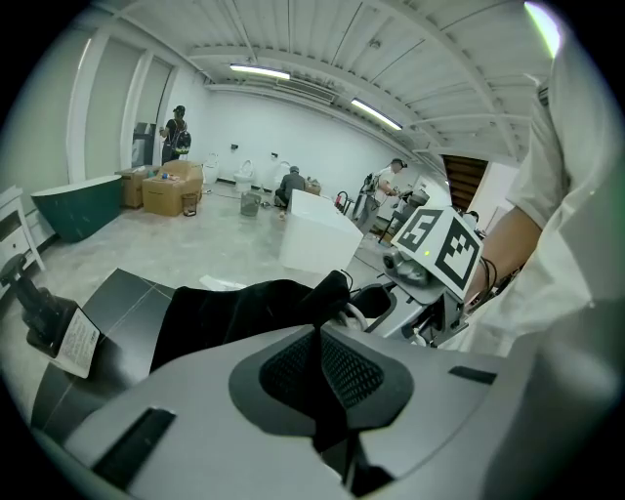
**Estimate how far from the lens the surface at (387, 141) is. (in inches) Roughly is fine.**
about 123 inches

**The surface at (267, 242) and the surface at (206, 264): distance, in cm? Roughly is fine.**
about 78 centimetres

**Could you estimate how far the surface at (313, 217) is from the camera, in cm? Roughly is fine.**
about 140 centimetres

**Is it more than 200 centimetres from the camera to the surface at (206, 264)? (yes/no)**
no

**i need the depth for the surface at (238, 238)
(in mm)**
about 1671 millimetres

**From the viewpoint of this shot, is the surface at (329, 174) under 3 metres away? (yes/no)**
no

